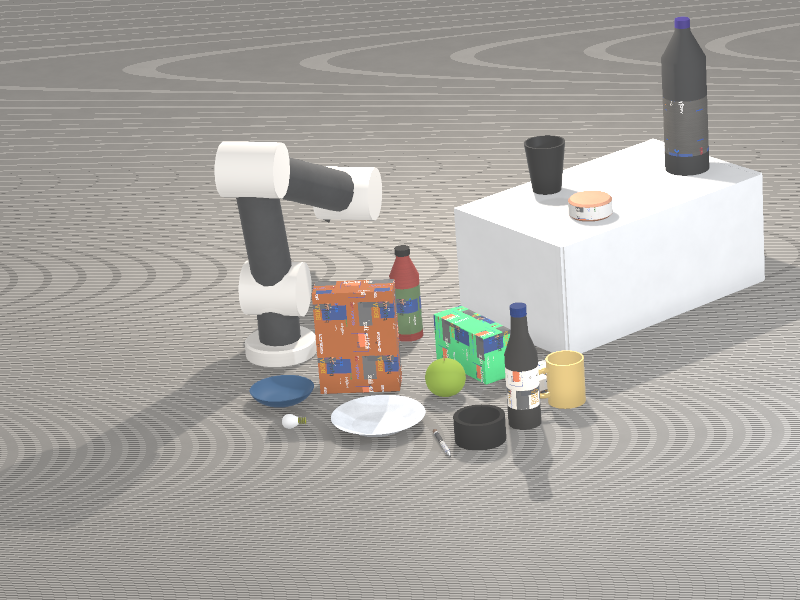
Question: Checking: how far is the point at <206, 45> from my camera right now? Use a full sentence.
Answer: Measured from the camera, the point at <206, 45> is 7.47 metres away.

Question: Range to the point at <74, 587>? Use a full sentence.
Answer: The distance from the camera to the point at <74, 587> is 4.68 metres.

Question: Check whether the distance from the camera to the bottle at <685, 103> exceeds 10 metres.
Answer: no

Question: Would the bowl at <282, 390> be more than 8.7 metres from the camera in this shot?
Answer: no

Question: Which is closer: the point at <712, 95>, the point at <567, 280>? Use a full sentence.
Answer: Measured from the camera, the closer of the point at <712, 95> and the point at <567, 280> is the point at <567, 280>.

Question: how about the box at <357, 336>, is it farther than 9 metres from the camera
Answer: no

